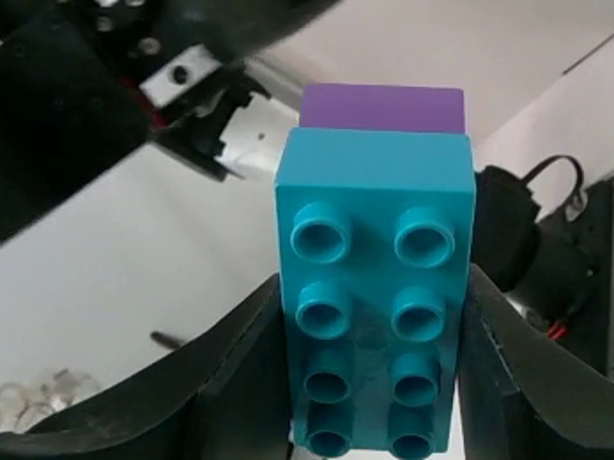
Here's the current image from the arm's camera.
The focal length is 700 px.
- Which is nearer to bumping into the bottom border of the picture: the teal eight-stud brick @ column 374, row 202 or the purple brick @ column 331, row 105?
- the teal eight-stud brick
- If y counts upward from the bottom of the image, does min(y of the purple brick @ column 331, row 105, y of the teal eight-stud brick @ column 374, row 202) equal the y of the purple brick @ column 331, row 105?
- no
